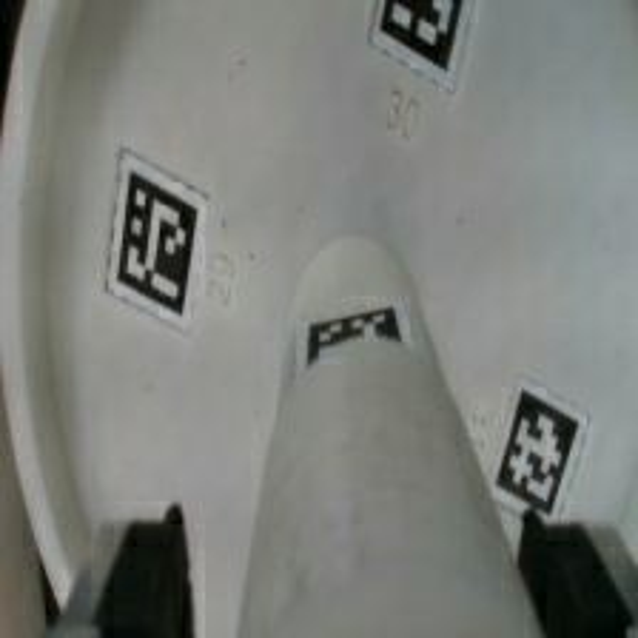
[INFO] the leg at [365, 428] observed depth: 6.3 centimeters.
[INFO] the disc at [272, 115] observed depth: 12.9 centimeters.
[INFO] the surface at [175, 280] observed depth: 13.7 centimeters.
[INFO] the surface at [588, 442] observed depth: 14.4 centimeters.
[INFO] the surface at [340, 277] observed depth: 12.4 centimeters.
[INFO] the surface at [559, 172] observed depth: 13.0 centimeters.
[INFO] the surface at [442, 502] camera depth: 5.4 centimeters.
